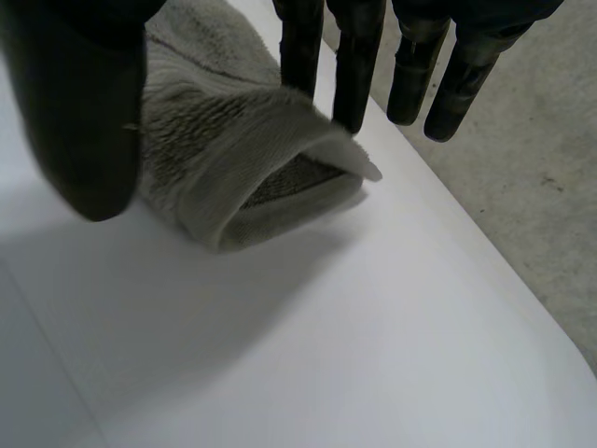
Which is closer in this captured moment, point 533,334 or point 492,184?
point 533,334

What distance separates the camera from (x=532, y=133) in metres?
0.485

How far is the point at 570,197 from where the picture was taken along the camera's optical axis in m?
0.479

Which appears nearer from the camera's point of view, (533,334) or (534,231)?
(533,334)

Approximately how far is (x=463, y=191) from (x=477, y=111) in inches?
4.51

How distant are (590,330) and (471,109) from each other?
1.132 feet

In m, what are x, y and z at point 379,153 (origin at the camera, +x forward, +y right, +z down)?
(0.438, 0.100, -0.080)

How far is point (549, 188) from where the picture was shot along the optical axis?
488 millimetres

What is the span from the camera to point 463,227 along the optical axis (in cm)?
48.7

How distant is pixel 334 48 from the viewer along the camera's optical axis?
0.593m

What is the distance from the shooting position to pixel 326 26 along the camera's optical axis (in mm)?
591

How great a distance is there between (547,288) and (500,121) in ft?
0.800

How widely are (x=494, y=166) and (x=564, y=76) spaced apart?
0.133 meters

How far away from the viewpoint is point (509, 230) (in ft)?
1.714

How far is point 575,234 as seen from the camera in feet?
1.588

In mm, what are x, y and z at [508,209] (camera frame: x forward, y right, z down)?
(518, 303, -16)

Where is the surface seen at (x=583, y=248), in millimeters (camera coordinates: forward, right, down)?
(483, 383, 37)

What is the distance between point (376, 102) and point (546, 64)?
8.79 inches

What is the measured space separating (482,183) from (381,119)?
6.80 inches

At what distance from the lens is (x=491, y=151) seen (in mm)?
513
